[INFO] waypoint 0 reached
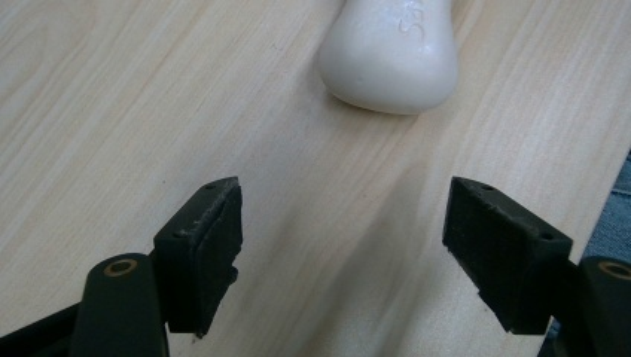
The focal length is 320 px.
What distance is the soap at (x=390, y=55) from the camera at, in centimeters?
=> 11.0
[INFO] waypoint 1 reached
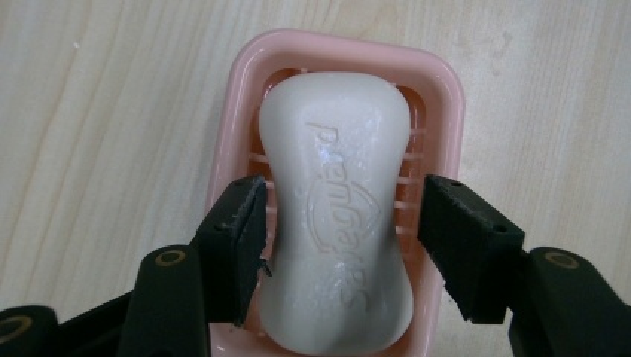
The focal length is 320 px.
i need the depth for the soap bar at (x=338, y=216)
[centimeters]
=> 9.6
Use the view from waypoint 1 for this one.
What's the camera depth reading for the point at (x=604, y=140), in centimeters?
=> 14.7
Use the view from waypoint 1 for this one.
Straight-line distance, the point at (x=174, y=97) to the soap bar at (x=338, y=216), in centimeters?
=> 9.8
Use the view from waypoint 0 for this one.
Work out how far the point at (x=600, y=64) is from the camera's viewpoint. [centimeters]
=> 13.9
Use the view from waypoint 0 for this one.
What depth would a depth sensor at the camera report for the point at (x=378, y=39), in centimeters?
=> 11.0
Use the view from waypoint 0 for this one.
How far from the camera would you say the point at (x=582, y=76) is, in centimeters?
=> 13.8
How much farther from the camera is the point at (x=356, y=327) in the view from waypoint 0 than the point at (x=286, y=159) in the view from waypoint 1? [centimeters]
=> 2.6
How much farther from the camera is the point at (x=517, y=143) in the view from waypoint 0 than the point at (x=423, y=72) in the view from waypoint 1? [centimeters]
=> 2.1
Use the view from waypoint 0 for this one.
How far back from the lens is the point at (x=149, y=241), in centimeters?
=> 13.4
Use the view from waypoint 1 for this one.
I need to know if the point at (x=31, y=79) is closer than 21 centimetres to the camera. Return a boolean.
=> true
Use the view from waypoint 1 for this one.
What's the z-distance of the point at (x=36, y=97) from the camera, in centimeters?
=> 14.4
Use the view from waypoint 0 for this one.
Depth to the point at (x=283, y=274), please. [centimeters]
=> 12.9
